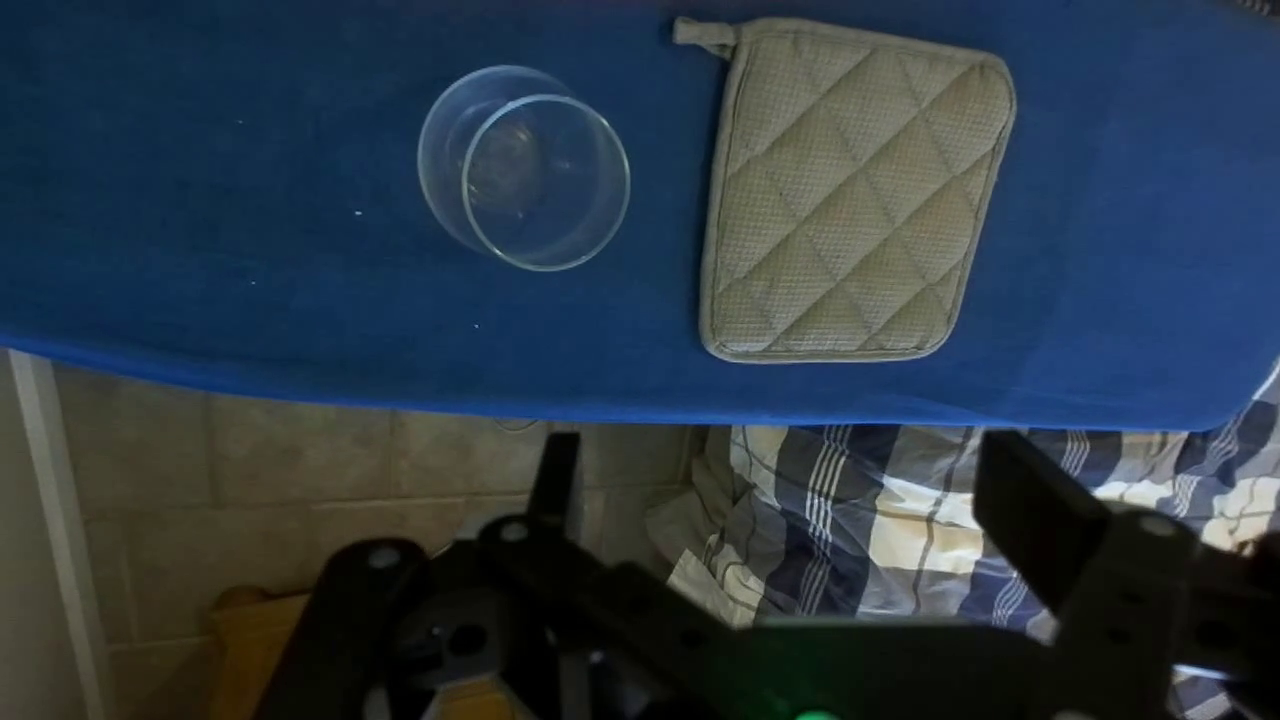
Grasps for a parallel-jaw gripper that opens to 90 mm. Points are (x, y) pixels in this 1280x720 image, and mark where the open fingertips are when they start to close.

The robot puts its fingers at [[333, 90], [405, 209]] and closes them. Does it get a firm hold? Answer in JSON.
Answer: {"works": false, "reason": "slips"}

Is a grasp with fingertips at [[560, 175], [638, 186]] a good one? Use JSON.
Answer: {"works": true}

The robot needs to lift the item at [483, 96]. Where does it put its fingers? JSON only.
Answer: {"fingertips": [[523, 157], [646, 112]]}

